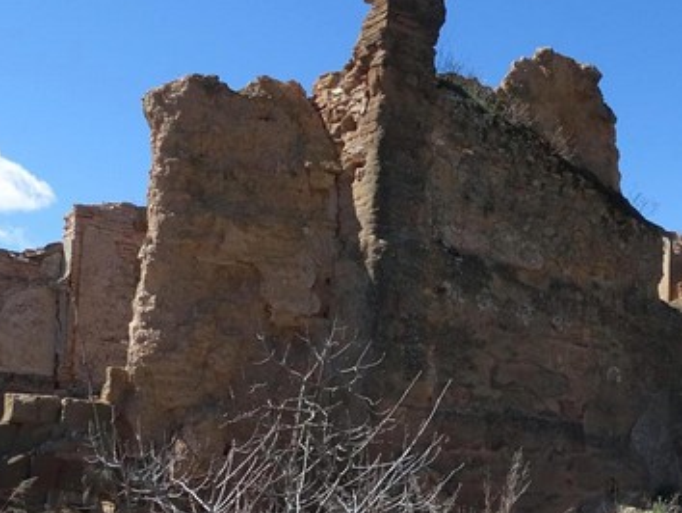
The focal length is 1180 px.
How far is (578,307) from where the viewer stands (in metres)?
9.88

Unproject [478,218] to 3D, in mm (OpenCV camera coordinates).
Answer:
(1086, -295, 9278)

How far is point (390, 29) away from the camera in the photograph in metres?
8.89

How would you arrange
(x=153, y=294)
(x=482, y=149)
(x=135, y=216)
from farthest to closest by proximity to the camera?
(x=135, y=216) > (x=482, y=149) > (x=153, y=294)

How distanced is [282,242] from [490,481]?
8.01ft

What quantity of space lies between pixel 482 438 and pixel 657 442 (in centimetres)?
227

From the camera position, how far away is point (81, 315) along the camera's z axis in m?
17.2

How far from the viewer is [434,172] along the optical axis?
355 inches

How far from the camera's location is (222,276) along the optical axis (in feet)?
26.7

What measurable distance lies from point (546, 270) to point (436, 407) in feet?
6.00

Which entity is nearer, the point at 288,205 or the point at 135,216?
the point at 288,205

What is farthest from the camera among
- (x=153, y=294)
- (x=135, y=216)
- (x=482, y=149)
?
(x=135, y=216)

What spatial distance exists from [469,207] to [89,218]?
9488 mm

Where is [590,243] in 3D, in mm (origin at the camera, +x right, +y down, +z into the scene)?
(2160, -111, 10125)

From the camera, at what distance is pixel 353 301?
8329mm

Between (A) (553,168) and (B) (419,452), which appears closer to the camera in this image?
(B) (419,452)

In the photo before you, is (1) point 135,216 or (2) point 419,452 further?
(1) point 135,216

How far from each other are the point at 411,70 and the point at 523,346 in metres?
2.32

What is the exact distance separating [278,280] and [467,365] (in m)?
1.67

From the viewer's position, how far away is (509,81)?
36.7 feet

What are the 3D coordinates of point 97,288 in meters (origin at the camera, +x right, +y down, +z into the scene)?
(-3.50, 0.47, 17.39)

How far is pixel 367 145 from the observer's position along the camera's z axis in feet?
28.7

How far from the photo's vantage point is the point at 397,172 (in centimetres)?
870
